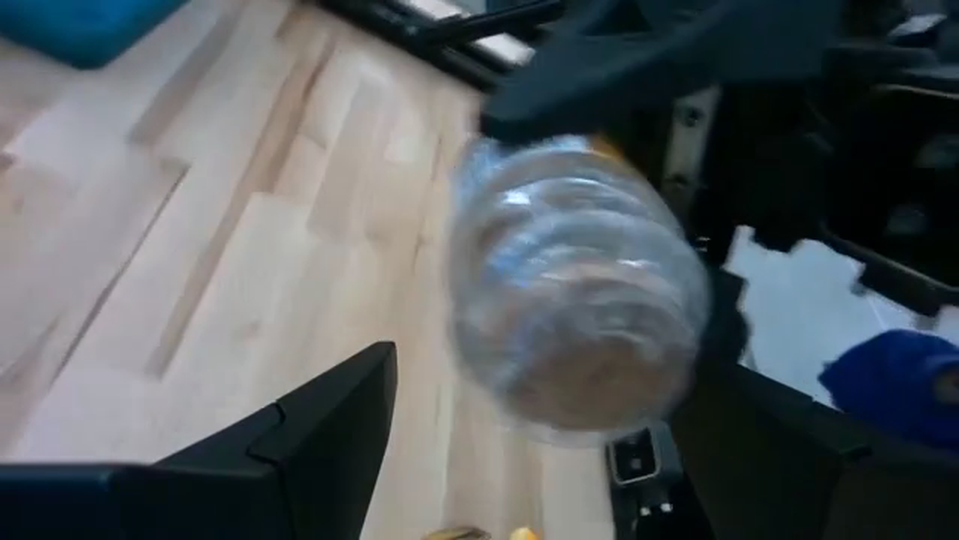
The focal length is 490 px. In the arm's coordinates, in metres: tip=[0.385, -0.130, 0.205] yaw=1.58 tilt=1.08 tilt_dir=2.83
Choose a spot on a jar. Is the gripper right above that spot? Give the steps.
Jar: at (577, 293)
Going straight down, the gripper lands at: (299, 522)
Error right in the image ≈ -0.021 m, after correcting for the viewing angle (in raw pixels, the point is right of the landing spot)
Error up in the image ≈ -0.015 m, after correcting for the viewing angle (in raw pixels, the point is above the landing spot)
Image right, in the arm's axes = (cos(yaw), sin(yaw)) = (cos(1.58), sin(1.58)) = (-0.009, 1.000)
Image up, in the arm's axes = (-sin(yaw), cos(yaw)) = (-1.000, -0.009)
Move = error right × image right + error up × image up = -0.021 × (-0.009, 1.000) + (-0.015) × (-1.000, -0.009) = (0.015, -0.021) m
Target = tip + move = (0.385, -0.130) + (0.015, -0.021) = (0.400, -0.151) m
Distance to move = √(0.015² + (-0.021)²) = 0.026 m
Lined up (within 0.02 m)? 0.026 ≥ 0.02, so no
